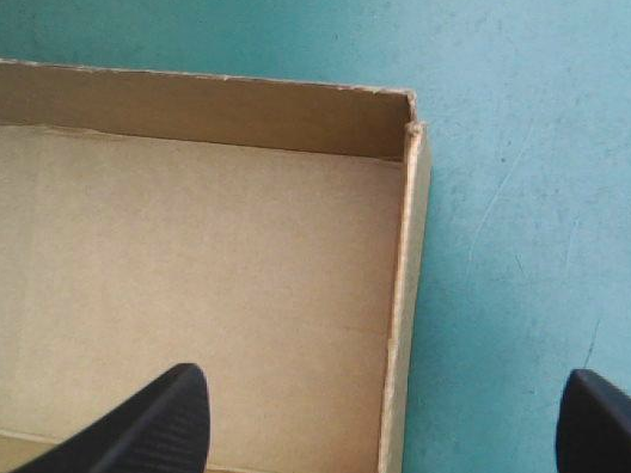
Lateral offset, tool tip to the box located at column 226, row 223?
a: 8.3 centimeters to the right
b: 8.3 centimeters to the left
Answer: b
